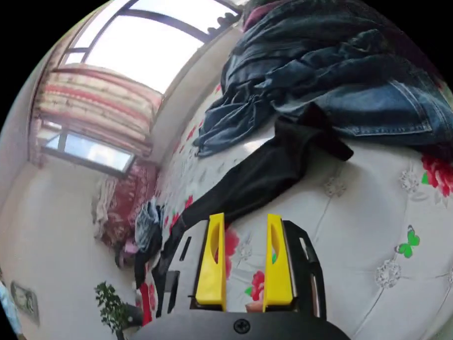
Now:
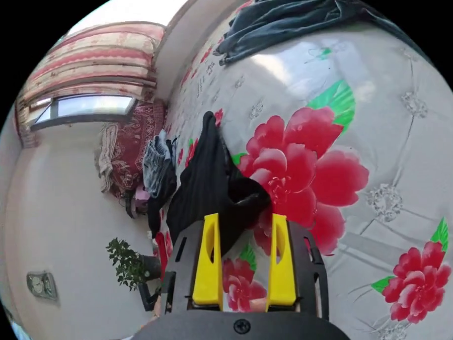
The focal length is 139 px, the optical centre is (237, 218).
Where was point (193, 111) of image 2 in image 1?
[177, 186]
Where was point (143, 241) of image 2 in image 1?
[127, 291]
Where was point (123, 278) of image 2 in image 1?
[107, 320]
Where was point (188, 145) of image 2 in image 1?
[172, 215]
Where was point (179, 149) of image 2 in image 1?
[165, 215]
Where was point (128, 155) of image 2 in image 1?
[123, 210]
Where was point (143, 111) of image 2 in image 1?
[139, 171]
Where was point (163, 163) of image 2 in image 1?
[152, 225]
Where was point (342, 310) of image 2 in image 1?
[241, 309]
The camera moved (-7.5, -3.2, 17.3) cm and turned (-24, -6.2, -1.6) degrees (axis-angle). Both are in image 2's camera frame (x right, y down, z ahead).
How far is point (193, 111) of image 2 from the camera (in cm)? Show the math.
In image 1: (177, 186)
Lens distortion: too large to triangulate
Depth ≈ 43.9 cm
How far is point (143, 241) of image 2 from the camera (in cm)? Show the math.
In image 1: (127, 291)
Lens distortion: too large to triangulate
Depth ≈ 115.3 cm
